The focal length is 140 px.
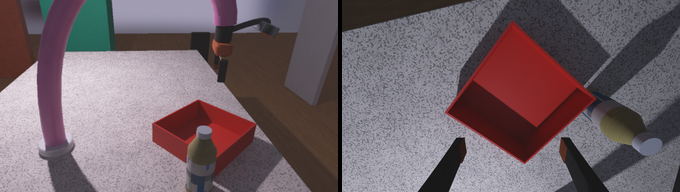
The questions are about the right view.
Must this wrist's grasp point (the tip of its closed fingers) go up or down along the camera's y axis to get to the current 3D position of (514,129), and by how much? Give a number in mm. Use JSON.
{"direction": "down", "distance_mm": 38}

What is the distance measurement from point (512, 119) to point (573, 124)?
0.159 metres

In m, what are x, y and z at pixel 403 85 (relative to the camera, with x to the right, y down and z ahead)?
(-0.246, -0.024, 0.325)

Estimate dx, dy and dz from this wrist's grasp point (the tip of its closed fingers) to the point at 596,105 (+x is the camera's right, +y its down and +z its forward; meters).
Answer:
(0.165, -0.029, 0.140)

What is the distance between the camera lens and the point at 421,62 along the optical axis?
307mm

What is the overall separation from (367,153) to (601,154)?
25.62 inches

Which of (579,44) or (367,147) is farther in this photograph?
(367,147)

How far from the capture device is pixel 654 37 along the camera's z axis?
29.6cm

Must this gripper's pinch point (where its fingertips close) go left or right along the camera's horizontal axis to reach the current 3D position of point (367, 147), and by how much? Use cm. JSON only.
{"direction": "left", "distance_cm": 39.1}

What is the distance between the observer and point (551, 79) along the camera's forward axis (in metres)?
0.321

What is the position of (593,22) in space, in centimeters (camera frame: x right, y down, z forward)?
(16.6, -14.7, 28.4)

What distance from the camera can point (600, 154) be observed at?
15.85 inches

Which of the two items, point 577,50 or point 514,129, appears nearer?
point 577,50

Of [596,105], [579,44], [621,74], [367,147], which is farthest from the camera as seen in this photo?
[367,147]

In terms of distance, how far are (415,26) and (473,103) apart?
195 mm

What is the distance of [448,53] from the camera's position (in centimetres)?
30.2

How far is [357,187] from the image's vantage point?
43.7 centimetres

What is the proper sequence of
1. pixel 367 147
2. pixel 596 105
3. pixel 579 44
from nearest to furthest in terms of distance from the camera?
pixel 596 105
pixel 579 44
pixel 367 147

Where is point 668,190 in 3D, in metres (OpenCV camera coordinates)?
(0.508, 0.303, 0.458)

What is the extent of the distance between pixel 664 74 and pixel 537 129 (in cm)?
31.5

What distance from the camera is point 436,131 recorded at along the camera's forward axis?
369 mm

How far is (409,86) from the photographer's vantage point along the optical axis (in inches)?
12.83

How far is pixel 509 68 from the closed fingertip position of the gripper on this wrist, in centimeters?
20.5

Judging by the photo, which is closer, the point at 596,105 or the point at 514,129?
the point at 596,105

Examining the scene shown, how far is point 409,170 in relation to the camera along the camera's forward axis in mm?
415

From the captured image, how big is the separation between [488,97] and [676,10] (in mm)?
418

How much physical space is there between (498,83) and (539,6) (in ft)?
0.565
